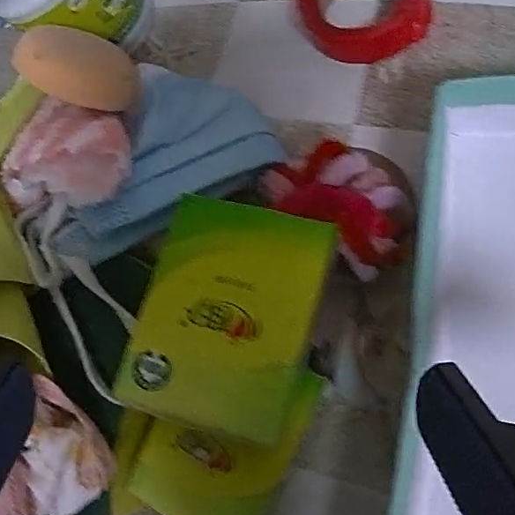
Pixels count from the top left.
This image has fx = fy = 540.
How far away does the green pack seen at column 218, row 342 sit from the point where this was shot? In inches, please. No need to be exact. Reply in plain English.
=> Relative to the camera, the green pack seen at column 218, row 342 sits at a depth of 5 inches.
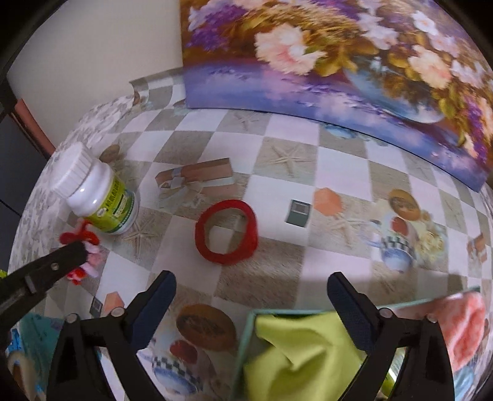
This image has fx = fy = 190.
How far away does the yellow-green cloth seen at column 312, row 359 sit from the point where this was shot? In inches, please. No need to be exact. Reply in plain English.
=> Relative to the camera, the yellow-green cloth seen at column 312, row 359 sits at a depth of 4 inches.
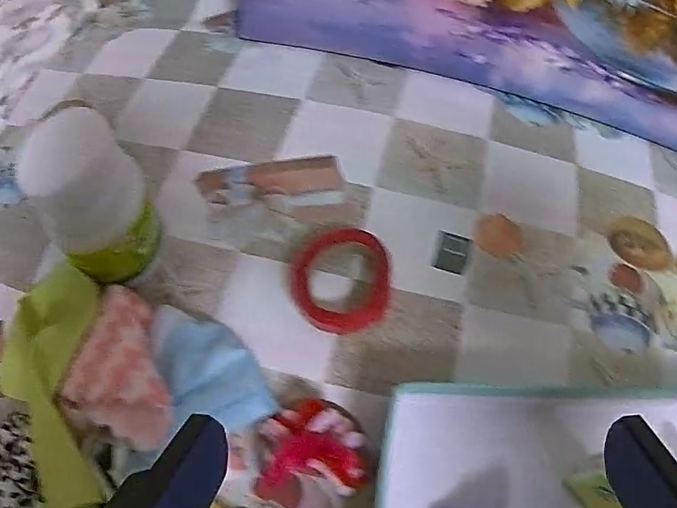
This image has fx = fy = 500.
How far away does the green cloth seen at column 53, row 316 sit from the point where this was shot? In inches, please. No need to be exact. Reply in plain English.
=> Relative to the camera, the green cloth seen at column 53, row 316 sits at a depth of 8 inches.
